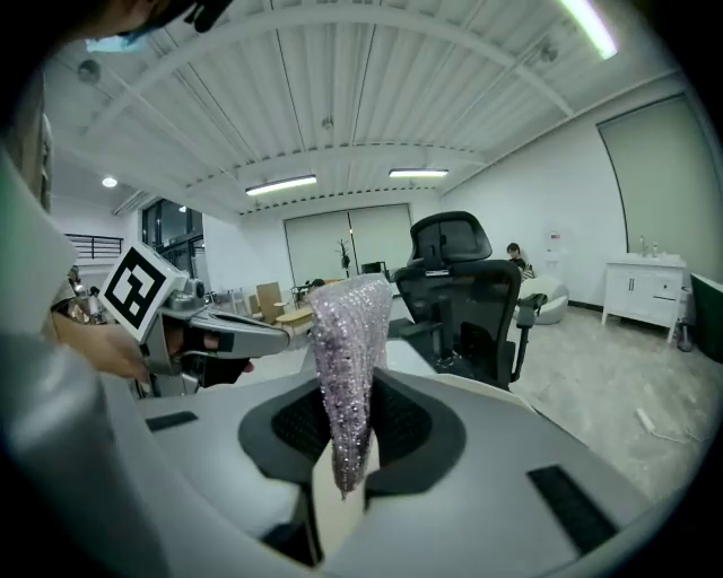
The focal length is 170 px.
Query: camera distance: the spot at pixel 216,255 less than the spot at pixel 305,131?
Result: No
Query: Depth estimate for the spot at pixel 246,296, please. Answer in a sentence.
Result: It's about 389 centimeters away.
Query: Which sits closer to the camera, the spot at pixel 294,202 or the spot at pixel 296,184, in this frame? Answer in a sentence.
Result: The spot at pixel 296,184 is closest.
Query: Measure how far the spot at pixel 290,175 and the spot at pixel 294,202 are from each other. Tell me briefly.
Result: Best guess: 139 centimeters.
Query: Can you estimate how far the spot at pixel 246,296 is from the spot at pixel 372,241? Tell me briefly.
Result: About 355 centimeters, straight-line.
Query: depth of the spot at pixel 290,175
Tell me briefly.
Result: Around 260 centimeters.
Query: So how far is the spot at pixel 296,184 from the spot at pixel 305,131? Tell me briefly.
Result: About 90 centimeters apart.
